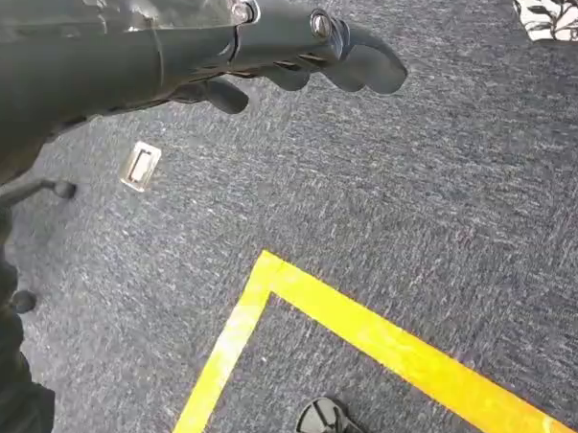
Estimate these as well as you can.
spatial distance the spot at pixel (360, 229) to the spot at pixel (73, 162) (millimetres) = 986
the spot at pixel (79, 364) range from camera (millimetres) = 997
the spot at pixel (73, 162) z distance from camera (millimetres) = 1248
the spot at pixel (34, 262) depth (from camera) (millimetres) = 1243
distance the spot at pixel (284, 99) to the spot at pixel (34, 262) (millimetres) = 943
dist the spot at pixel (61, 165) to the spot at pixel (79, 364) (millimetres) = 623
